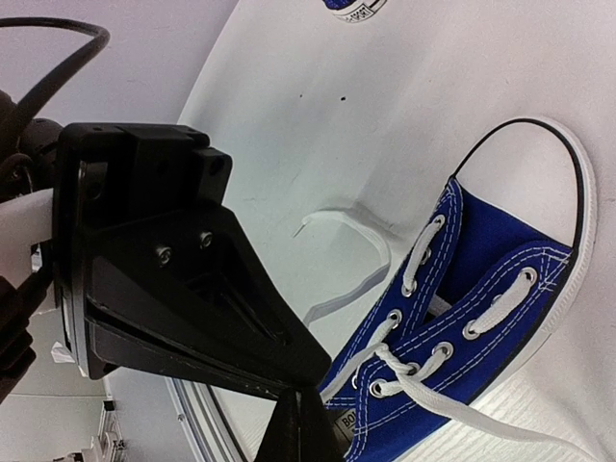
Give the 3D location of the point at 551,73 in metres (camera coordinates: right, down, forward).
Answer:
(0.150, -0.095, 0.144)

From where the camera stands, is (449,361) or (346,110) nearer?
(449,361)

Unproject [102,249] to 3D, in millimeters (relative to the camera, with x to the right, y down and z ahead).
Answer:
(-57, 5, 84)

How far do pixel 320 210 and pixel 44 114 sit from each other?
0.551 meters

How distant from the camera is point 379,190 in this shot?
0.759ft

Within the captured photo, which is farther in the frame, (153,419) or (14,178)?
(153,419)

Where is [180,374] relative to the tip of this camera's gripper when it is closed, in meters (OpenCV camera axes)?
(-0.041, -0.005, 0.002)

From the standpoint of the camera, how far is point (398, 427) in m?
0.135

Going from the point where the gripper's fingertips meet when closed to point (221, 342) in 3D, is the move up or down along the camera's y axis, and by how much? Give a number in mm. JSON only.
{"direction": "up", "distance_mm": 20}

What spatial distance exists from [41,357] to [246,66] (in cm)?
158.0

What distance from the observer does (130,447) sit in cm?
58.0

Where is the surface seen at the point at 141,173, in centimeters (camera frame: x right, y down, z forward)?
(-5.4, -2.0, 10.3)

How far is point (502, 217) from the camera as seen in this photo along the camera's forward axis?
0.126 metres

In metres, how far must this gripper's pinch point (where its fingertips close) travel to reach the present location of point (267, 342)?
0.022

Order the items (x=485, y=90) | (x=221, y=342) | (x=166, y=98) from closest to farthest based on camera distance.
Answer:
(x=221, y=342) < (x=485, y=90) < (x=166, y=98)

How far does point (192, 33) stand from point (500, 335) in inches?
24.85

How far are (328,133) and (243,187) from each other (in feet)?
0.427

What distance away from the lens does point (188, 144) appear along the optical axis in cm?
11.7

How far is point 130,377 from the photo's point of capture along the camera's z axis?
0.588 metres

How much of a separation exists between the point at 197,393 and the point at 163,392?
0.141m

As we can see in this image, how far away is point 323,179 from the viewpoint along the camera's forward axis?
273 millimetres

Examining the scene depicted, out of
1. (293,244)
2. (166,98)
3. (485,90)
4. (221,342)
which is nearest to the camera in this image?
(221,342)

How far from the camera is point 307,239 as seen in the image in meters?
0.277

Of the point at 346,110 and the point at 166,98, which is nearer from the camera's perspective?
the point at 346,110

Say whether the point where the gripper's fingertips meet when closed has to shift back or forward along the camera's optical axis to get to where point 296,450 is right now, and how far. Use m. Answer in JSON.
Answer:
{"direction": "back", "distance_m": 0.031}

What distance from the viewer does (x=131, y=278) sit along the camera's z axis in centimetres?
8.5

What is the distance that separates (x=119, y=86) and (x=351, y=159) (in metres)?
0.491
